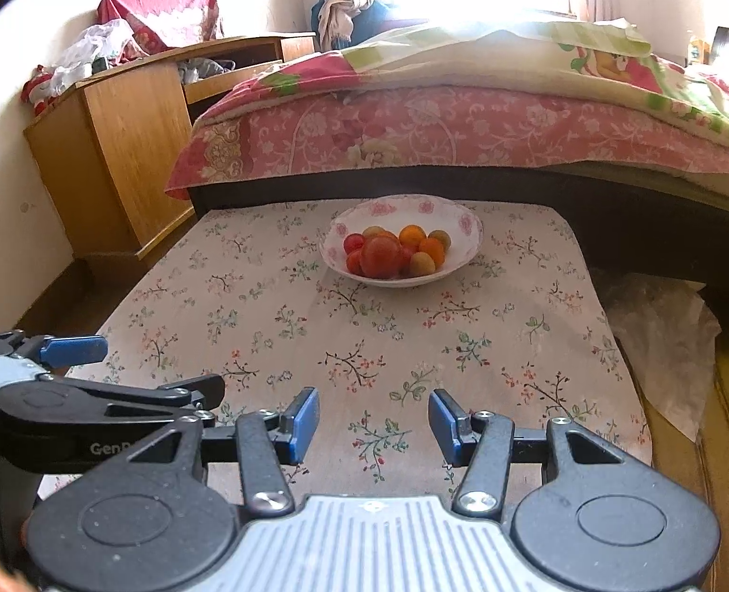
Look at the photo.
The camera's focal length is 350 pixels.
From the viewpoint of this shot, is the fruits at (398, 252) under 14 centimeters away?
no
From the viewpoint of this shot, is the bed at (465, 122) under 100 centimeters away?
yes
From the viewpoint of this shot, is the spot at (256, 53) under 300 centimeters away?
yes
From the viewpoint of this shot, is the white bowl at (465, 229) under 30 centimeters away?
no
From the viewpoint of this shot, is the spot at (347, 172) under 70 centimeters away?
yes
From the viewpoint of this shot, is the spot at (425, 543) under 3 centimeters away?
no
